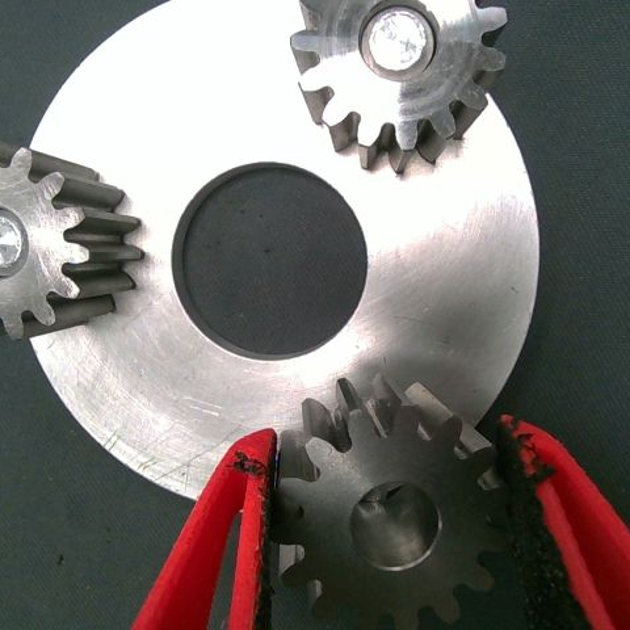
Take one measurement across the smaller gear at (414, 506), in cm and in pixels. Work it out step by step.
Real size ≈ 3.8 cm
Edges: (277, 492), (503, 516)
Size in pixels = sqrt((503 - 277)^2 + (516 - 492)^2) = 227 px
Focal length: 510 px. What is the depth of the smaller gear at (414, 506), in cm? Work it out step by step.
Distance from the camera = focal length * real size / size in pixels = 510 * 3.8 / 227 = 8.5 cm
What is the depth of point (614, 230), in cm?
13.3
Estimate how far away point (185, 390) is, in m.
0.13
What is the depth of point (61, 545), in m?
0.14
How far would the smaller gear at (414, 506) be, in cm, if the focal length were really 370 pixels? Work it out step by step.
Distance from the camera = focal length * real size / size in pixels = 370 * 3.8 / 227 = 6.2 cm
